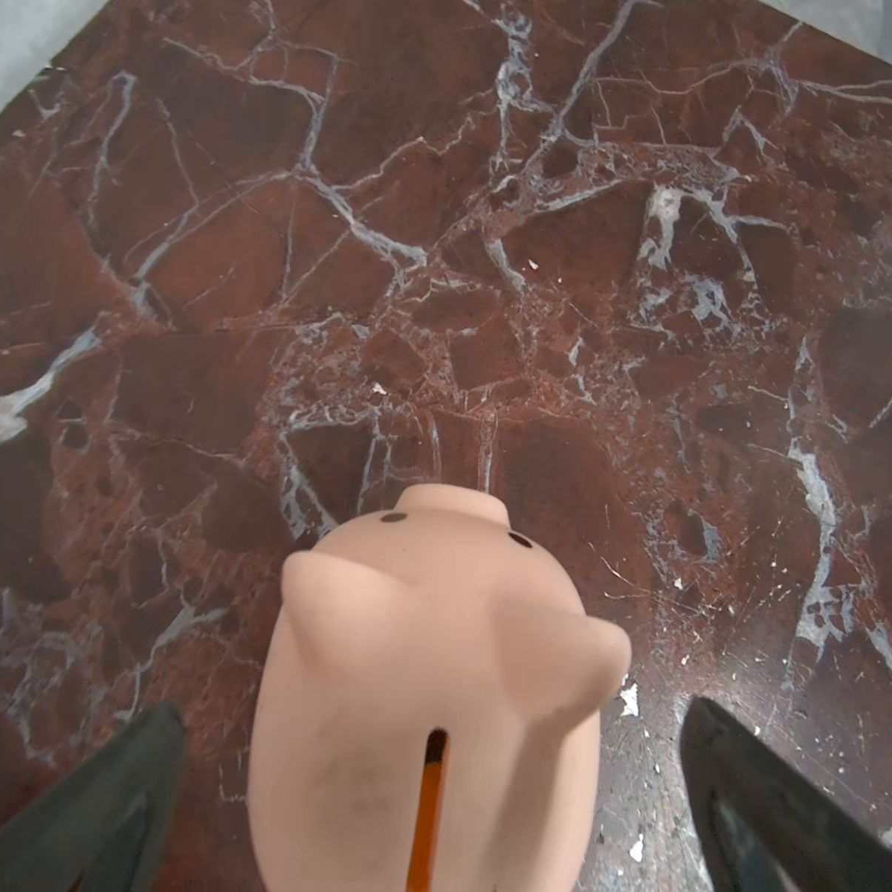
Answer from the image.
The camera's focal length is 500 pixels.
the upright peach piggy bank approach depth from fingertips (mm): 13
